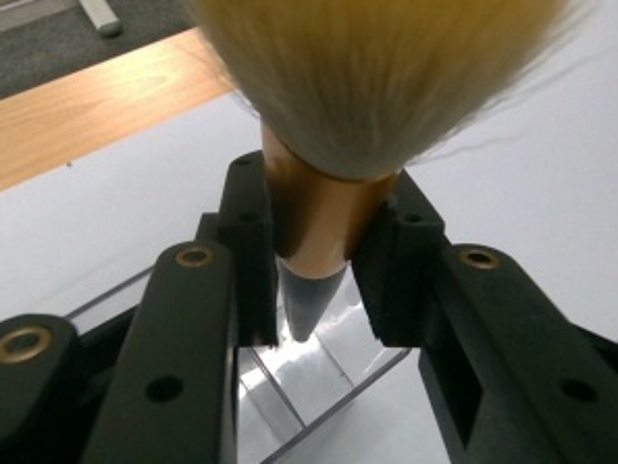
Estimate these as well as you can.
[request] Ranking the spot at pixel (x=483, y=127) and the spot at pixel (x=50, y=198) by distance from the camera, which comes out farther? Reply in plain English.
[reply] The spot at pixel (x=483, y=127) is further.
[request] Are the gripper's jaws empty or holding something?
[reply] The gripper's jaws are closed around an object and holding it.
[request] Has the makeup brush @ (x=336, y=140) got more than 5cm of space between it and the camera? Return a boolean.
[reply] true
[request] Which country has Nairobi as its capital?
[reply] Kenya
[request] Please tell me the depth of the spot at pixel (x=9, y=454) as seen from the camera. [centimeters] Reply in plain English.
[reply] I'd say 4.6cm.
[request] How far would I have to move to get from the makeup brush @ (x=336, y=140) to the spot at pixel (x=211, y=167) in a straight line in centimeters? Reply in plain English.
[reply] It comes to 21.2cm.
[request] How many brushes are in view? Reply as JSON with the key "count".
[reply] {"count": 1}
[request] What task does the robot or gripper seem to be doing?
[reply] Placing a makeup brush in a clear container, or taking it out
